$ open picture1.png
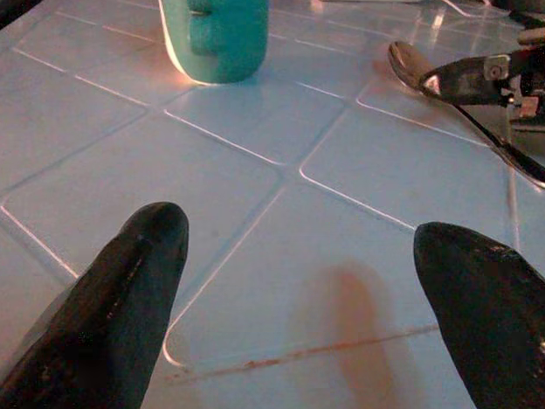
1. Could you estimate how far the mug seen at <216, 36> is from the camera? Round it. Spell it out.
nine inches
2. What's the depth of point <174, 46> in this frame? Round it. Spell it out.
ten inches
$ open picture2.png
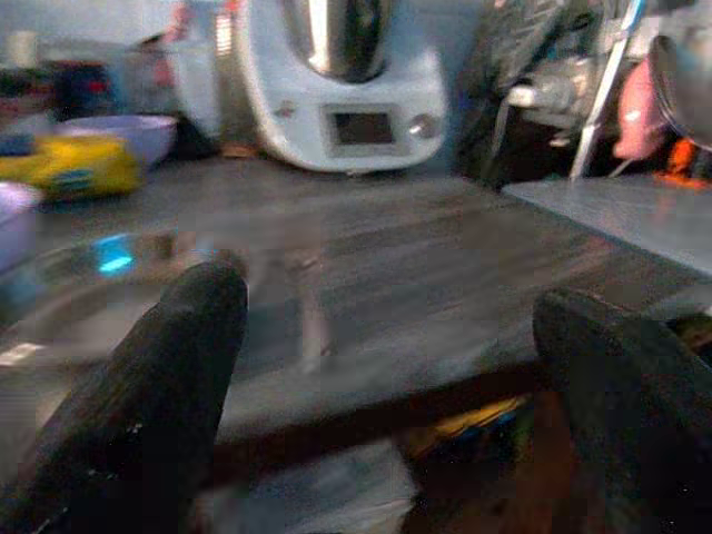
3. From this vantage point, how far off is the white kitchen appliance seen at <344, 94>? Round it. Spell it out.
twenty-five inches
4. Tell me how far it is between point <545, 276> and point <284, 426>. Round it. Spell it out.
ten inches
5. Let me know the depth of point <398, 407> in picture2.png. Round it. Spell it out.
eleven inches
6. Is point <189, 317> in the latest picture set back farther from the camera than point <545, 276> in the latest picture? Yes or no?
no
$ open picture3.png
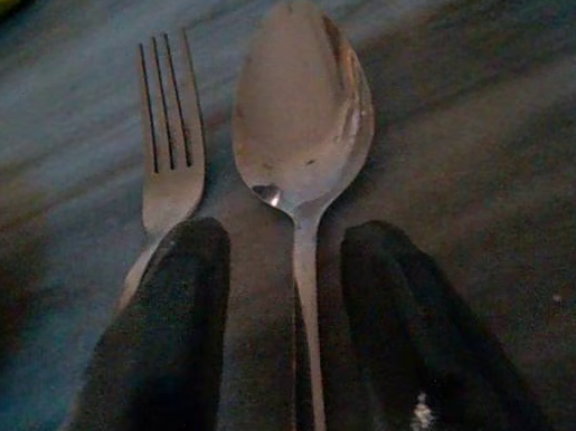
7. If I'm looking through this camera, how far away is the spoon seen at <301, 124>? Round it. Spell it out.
five inches
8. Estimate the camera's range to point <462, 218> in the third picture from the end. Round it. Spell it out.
six inches
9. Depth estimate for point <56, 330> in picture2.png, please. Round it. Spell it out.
ten inches
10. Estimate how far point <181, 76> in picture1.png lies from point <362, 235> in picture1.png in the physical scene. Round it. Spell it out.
eight inches
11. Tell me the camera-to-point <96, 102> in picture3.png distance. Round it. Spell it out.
seven inches
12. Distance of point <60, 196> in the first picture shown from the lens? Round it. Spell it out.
six inches
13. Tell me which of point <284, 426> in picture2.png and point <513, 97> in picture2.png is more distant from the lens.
point <513, 97> in picture2.png
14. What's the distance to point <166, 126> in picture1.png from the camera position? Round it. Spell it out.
nine inches
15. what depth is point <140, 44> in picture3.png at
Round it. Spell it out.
eight inches
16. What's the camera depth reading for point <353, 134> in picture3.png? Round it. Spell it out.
five inches
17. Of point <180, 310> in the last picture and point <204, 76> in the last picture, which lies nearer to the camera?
point <180, 310> in the last picture
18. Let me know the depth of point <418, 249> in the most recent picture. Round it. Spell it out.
four inches
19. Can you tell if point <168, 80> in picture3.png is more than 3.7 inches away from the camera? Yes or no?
yes
